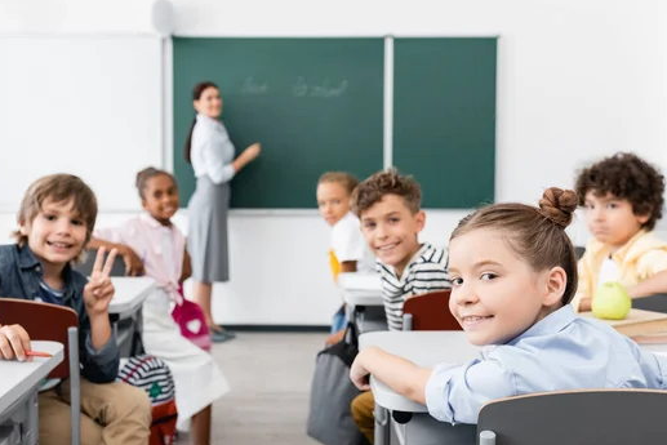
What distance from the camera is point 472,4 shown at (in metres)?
5.56

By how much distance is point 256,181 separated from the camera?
5585mm

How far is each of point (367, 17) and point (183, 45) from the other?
127cm

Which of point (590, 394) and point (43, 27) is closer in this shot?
point (590, 394)

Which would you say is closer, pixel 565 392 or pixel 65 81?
pixel 565 392

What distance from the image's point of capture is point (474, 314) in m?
1.30

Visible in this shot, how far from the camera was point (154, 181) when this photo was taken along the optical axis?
3.59 metres

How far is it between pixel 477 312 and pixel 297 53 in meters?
4.47

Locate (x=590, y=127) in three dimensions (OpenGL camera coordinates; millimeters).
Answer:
(1775, 660, -5654)

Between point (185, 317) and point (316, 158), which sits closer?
point (185, 317)

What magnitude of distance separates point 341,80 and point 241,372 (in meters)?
2.15

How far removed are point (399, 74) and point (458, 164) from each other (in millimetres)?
741

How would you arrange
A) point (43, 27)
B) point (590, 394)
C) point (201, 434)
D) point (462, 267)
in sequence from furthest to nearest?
point (43, 27) → point (201, 434) → point (462, 267) → point (590, 394)

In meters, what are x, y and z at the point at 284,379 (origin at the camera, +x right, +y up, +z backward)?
(-0.27, -0.86, -4.41)

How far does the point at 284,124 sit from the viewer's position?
18.3 ft

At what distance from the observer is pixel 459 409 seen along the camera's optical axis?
4.21 feet

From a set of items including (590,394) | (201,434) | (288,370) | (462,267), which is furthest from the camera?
(288,370)

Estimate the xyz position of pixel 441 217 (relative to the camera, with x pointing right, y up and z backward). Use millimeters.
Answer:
(754, 36, -5655)

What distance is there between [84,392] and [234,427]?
1524 millimetres

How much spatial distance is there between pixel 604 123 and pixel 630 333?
4097 mm

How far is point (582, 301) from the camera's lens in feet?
7.09

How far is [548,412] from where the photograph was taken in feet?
3.60

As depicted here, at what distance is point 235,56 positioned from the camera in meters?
5.52
